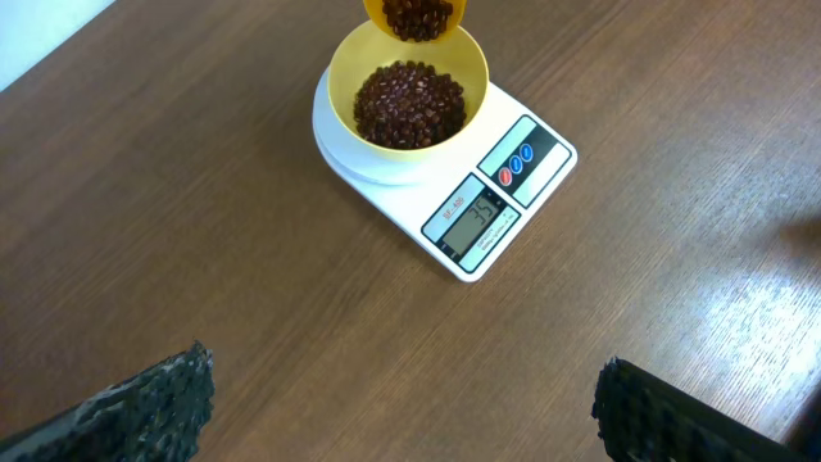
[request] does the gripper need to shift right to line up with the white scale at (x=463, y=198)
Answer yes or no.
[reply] yes
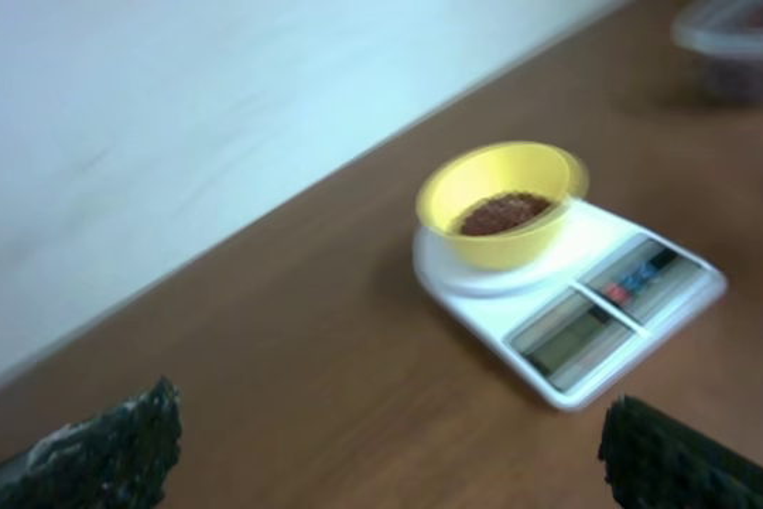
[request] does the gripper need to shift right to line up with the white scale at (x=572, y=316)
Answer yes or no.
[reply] yes
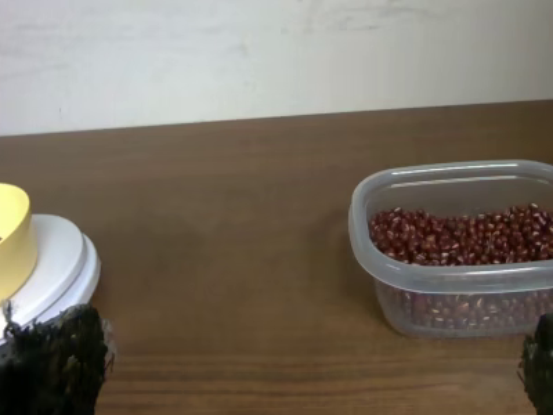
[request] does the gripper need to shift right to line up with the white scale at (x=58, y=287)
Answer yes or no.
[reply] no
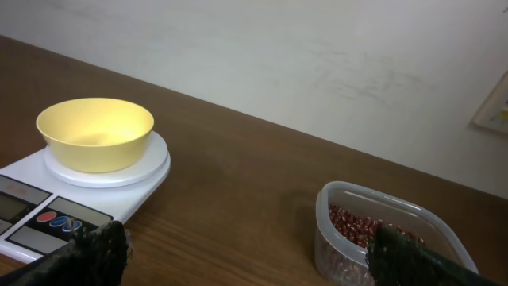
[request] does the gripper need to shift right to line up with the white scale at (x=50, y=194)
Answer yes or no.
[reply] no
